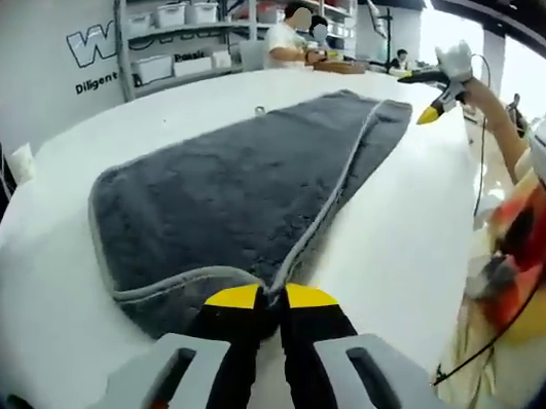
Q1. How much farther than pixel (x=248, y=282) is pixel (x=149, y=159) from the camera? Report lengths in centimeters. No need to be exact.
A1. 14 cm

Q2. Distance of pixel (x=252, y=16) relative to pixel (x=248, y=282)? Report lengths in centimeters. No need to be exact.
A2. 284 cm

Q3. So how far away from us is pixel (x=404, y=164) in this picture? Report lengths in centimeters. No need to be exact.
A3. 27 cm

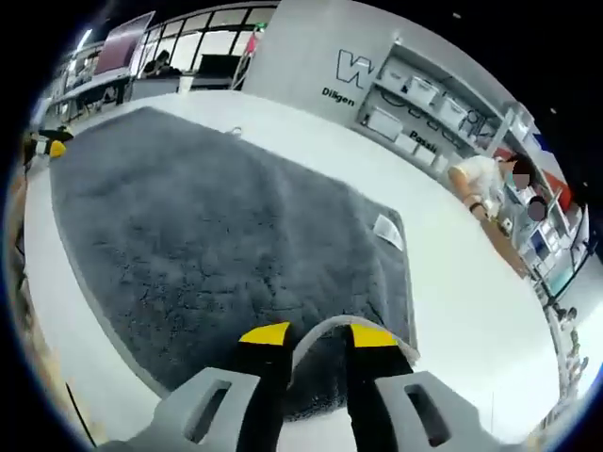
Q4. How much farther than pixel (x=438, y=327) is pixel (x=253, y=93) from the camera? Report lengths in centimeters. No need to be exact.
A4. 208 cm

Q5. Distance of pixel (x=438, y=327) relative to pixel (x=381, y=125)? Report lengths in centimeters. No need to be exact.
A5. 230 cm

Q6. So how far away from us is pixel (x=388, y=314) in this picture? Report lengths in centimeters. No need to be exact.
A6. 15 cm

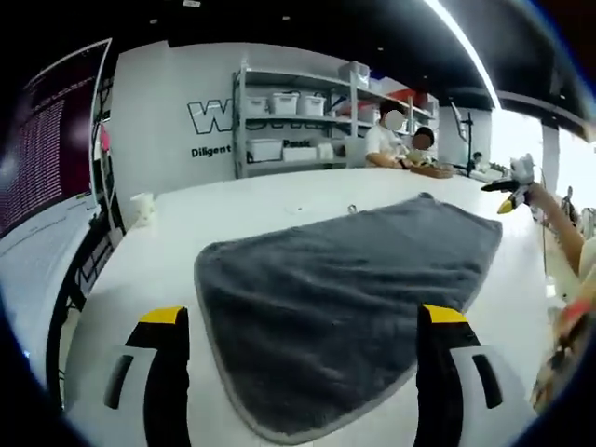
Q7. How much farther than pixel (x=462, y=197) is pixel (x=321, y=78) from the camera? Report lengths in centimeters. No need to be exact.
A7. 136 cm

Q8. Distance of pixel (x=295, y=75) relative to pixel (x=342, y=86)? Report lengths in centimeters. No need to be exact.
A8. 77 cm

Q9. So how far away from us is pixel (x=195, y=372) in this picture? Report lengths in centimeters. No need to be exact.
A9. 12 cm

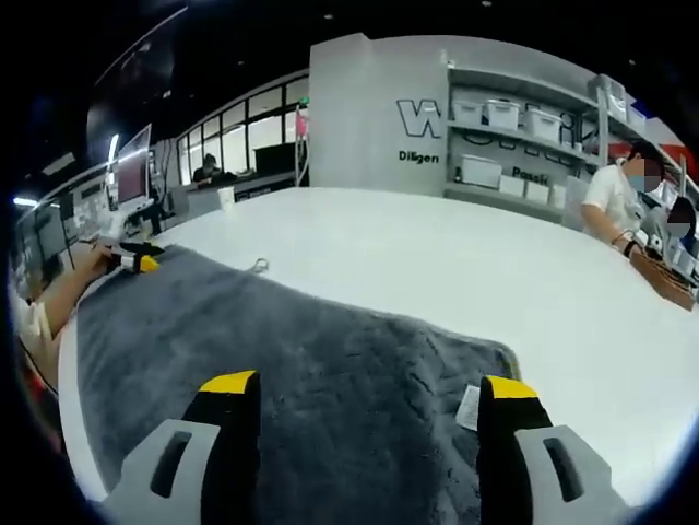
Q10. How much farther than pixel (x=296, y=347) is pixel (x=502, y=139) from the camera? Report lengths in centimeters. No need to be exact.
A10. 161 cm

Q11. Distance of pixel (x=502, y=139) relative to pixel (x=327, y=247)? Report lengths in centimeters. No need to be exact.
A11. 249 cm

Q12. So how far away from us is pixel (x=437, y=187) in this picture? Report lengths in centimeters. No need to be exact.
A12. 236 cm

